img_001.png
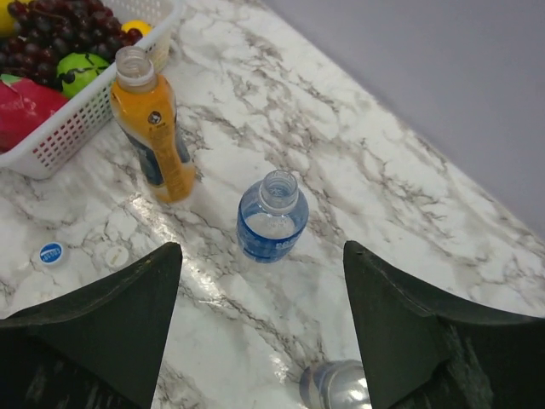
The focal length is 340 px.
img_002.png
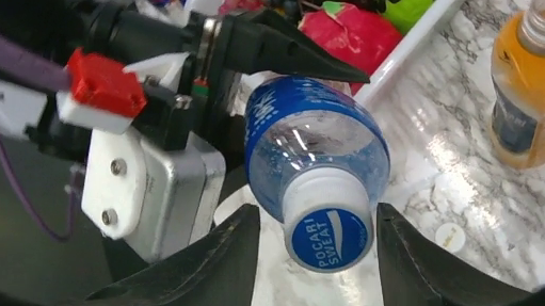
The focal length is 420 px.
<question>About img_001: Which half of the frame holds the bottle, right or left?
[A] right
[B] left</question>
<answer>[B] left</answer>
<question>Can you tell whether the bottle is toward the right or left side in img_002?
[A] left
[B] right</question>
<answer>[B] right</answer>
